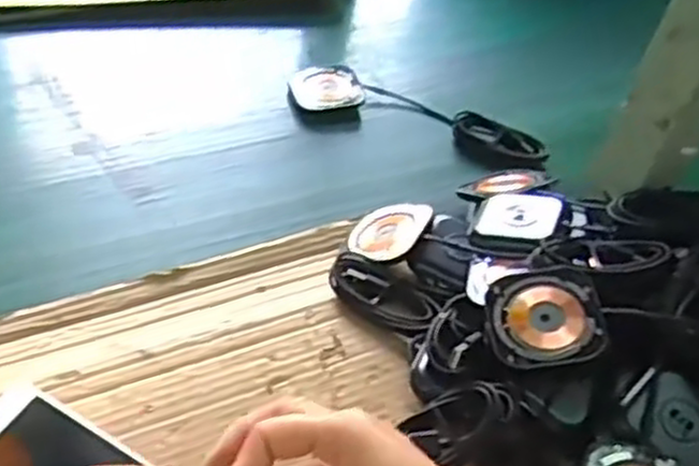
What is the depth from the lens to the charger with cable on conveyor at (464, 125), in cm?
70.3
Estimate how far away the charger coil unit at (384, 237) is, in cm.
57.5
